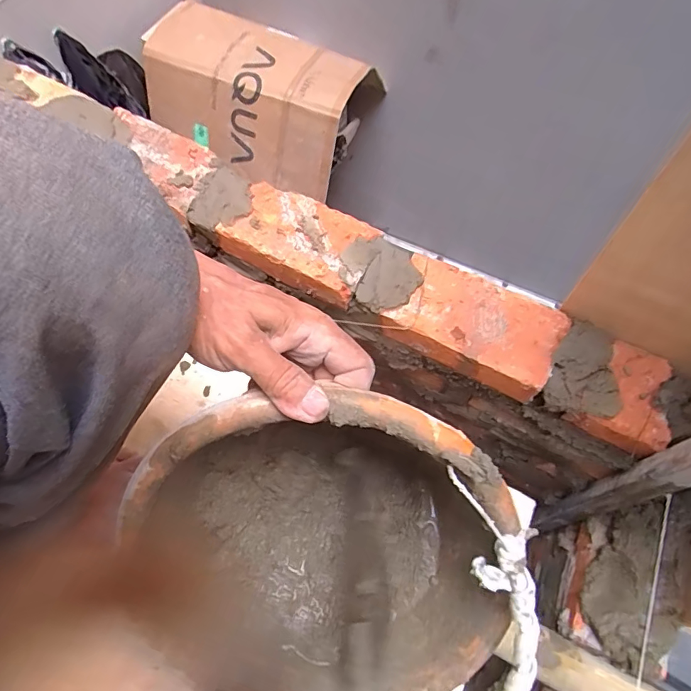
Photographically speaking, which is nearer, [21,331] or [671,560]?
[21,331]

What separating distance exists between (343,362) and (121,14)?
1677 mm

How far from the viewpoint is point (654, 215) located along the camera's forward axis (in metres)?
0.395

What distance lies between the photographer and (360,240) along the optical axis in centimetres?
56.2

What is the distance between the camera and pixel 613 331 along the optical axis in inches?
20.27

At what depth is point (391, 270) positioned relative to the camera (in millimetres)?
544

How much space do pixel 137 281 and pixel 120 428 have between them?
86 millimetres

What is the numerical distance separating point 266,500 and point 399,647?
0.151 meters

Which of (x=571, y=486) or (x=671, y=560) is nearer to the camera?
(x=671, y=560)

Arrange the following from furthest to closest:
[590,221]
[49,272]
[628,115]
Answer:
[590,221]
[628,115]
[49,272]

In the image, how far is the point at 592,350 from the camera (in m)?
0.508

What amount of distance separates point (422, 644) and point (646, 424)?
0.309 m

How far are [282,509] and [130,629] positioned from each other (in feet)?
0.630

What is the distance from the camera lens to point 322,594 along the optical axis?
1.204ft

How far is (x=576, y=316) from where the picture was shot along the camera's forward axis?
52.4 centimetres

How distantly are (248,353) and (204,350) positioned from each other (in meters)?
0.025

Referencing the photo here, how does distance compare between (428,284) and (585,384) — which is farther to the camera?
(428,284)

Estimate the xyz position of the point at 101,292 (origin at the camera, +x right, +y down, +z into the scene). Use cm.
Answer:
(-7.7, -1.6, 14.3)

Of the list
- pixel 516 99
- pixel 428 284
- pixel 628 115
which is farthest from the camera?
pixel 516 99

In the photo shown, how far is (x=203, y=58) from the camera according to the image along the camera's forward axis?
1.472 meters

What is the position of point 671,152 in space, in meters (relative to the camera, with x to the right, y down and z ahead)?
(0.233, -0.137, 0.347)

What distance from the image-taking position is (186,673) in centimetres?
40.3

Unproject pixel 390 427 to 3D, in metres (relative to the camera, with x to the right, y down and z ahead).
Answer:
(0.025, 0.047, 0.263)
